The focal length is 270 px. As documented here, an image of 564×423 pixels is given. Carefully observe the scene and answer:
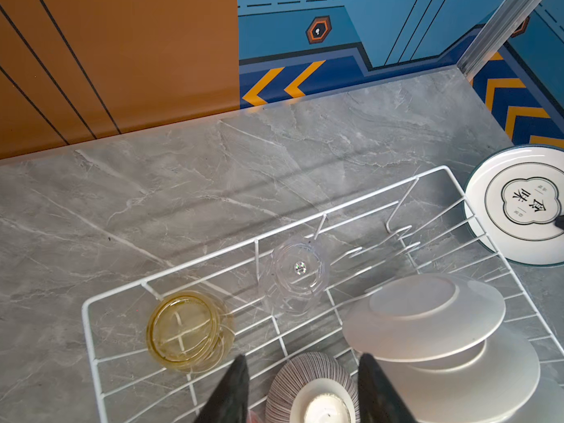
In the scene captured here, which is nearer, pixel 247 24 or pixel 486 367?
pixel 486 367

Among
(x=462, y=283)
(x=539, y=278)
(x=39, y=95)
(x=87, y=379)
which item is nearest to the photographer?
(x=462, y=283)

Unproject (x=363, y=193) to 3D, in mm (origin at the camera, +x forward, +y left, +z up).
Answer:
(466, -143, 29)

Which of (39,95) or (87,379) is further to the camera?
(39,95)

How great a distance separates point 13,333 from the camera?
33.8 cm

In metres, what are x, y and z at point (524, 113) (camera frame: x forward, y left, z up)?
(0.583, -0.559, 0.210)

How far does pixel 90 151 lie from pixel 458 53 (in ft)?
2.610

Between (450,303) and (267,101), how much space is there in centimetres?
44.1

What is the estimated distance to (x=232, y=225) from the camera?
41.6cm

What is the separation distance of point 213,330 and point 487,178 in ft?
1.535

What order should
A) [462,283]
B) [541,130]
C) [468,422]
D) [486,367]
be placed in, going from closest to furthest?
[468,422] → [486,367] → [462,283] → [541,130]

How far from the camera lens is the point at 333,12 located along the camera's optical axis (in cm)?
42.7

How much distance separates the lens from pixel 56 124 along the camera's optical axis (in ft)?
1.380

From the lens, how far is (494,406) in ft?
0.712

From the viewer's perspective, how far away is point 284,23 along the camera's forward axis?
16.28 inches

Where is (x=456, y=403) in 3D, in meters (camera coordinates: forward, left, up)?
(0.229, -0.156, -0.160)

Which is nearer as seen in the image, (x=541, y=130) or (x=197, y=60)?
(x=197, y=60)

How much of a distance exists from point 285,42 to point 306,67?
0.234 ft

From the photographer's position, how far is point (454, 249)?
1.460 ft

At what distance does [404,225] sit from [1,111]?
58.2cm

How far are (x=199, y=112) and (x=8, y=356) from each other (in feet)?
1.279

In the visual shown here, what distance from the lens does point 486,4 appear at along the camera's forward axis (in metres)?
0.535

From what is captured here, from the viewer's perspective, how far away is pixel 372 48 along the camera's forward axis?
1.714 feet
